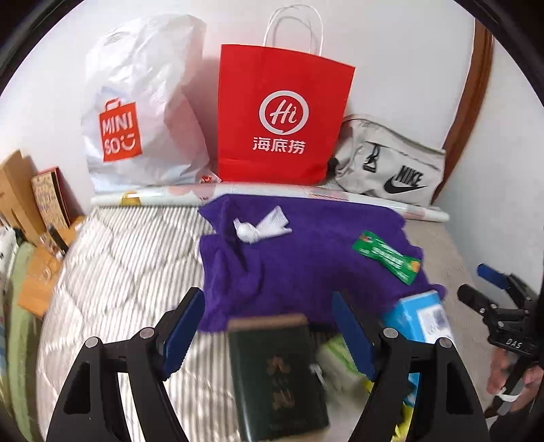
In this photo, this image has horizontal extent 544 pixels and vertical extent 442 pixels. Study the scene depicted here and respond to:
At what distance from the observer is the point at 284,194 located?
0.355 meters

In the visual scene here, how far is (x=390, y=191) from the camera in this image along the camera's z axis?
41.1cm

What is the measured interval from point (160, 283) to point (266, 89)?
338 mm

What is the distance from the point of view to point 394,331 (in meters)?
0.069

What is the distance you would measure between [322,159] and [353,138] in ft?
0.287

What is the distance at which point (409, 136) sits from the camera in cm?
36.6

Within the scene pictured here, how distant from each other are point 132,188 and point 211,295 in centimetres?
25.6

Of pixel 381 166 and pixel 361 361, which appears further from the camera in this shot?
pixel 381 166

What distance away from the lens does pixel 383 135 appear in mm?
363

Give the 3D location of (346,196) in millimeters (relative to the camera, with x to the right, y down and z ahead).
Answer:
(153, -79, 387)

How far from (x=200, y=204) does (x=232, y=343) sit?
0.802 ft

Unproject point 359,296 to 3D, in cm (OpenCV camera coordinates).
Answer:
(13.3, 8.8, 27.7)

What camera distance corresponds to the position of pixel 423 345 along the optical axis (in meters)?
0.061

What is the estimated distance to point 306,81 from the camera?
271mm

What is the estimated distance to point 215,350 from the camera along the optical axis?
0.212 m

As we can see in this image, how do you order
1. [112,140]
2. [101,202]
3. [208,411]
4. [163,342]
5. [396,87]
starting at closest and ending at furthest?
[163,342]
[208,411]
[112,140]
[101,202]
[396,87]

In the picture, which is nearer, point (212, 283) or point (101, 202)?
point (212, 283)
